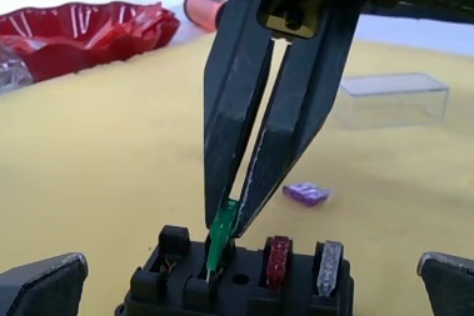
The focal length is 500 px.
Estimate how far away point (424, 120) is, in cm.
33.4
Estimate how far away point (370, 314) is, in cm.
17.4
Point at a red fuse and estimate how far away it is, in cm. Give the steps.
Pixel: (279, 244)
Edges: (273, 289), (281, 237)
Size in the image = √((281 − 273)² + (289 − 237)²) = 53 px
Actual size ≈ 1.6 cm
Depth = focal length × actual size / size in the image = 500 × 1.6 / 53 = 15.1 cm
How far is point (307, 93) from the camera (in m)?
0.13
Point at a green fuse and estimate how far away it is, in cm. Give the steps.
Pixel: (221, 227)
Edges: (206, 274), (231, 199)
Size in the image = √((231 − 206)² + (274 − 199)²) = 79 px
Actual size ≈ 2.3 cm
Depth = focal length × actual size / size in the image = 500 × 2.3 / 79 = 14.6 cm
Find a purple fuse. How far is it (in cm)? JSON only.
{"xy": [308, 194], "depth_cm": 24.1}
